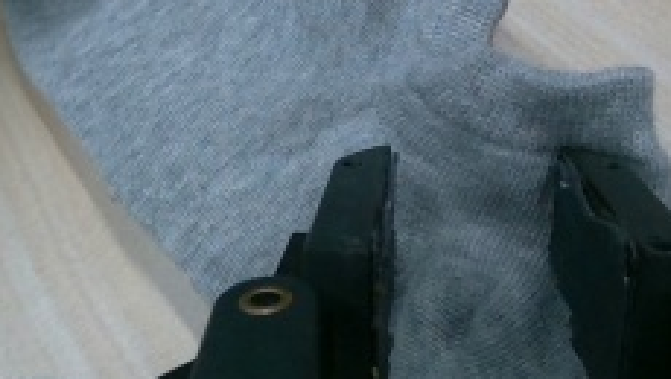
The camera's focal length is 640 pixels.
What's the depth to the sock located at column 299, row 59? 122 millimetres
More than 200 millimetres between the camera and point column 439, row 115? No
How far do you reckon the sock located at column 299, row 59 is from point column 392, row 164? 38 millimetres
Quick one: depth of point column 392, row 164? 95 millimetres
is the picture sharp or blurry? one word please blurry
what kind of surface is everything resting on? a pale, wood-look surface
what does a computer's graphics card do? it processes and renders the images that get shown on the screen.
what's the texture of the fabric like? fine, ribbed knit
